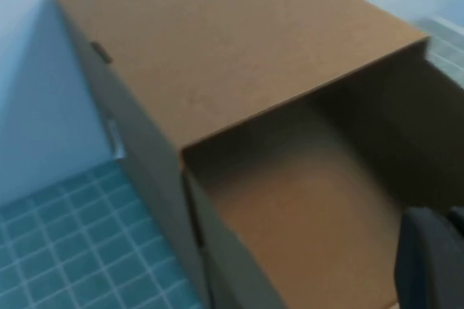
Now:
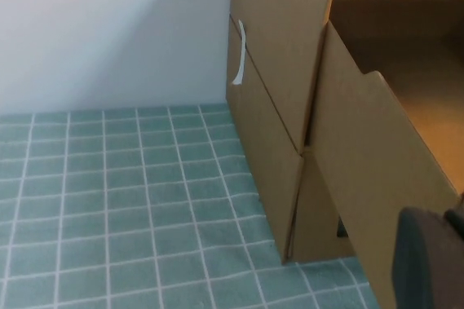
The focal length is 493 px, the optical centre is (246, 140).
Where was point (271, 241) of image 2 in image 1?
[199, 305]
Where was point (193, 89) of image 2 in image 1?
[80, 161]
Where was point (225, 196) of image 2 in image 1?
[145, 271]
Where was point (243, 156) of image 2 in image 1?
[150, 219]
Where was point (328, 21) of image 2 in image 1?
[184, 167]
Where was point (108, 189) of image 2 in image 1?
[34, 303]
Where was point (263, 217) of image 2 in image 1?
[186, 281]
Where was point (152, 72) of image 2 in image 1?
[34, 163]
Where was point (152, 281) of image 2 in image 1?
out of view
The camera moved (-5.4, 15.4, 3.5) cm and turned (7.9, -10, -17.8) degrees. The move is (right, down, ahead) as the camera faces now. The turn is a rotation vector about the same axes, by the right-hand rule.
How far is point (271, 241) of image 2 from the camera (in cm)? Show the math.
Match in image 1: (199, 305)
Lens distortion: small
Without the rotation = (199, 305) rotated by (-7.9, 10, 17.8) degrees = (223, 371)
Parallax in y = 371 - 241 = 130 px
Pixels from centre = 371 - 140 = 231 px
Depth = (focal length * move down - pixels from centre * move ahead) / parallax = (493 * 15.4 - 231 * 3.5) / 130 = (7592.2 - 808.5) / 130 = 6783.7 / 130 = 52.2 cm
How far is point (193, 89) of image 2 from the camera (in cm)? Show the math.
Match in image 1: (80, 161)
Lens distortion: small
Without the rotation = (80, 161) rotated by (-7.9, 10, 17.8) degrees = (160, 189)
Parallax in y = 189 - 89 = 100 px
Pixels from centre = 189 - 140 = 49 px
Depth = (focal length * move down - pixels from centre * move ahead) / parallax = (493 * 15.4 - 49 * 3.5) / 100 = (7592.2 - 171.5) / 100 = 7420.7 / 100 = 74.2 cm
